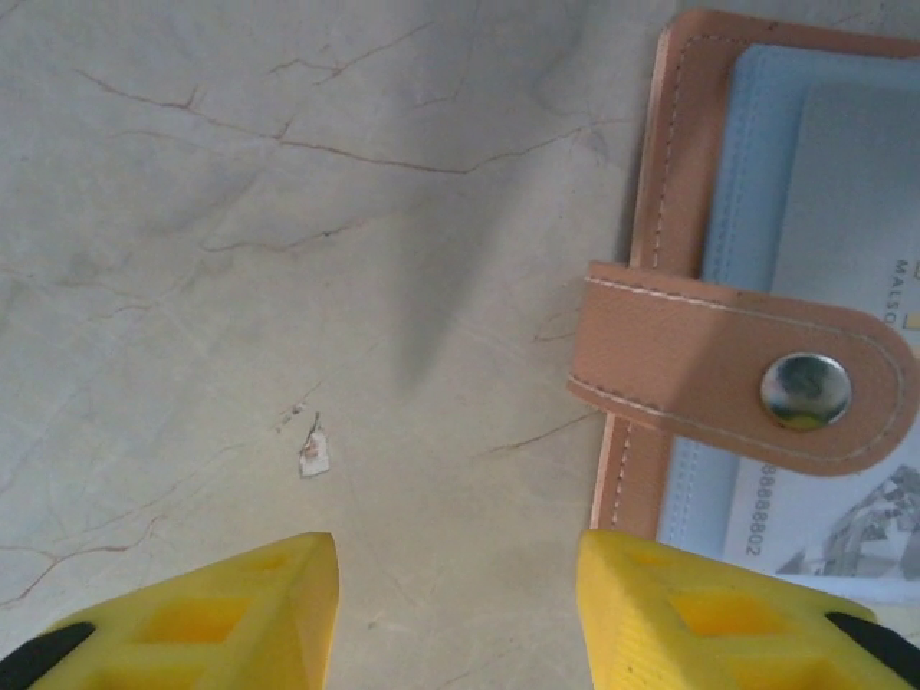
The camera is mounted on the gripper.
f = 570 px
> Hit the round shiny metal snap sideways toward the nearest side edge of the frame. Which way is that, right or left?
A. right B. left
A
> If someone blew on the round shiny metal snap from the side facing the middle of the photo, which way would it drift in the image, left or right?
A. left B. right
B
> If this photo were flipped vertically, which side would the card holder near column 659, row 362 be on, right or left?
A. left B. right
B
> Would shoving the card holder near column 659, row 362 leftward bring it closer to the middle of the picture?
A. no B. yes
B
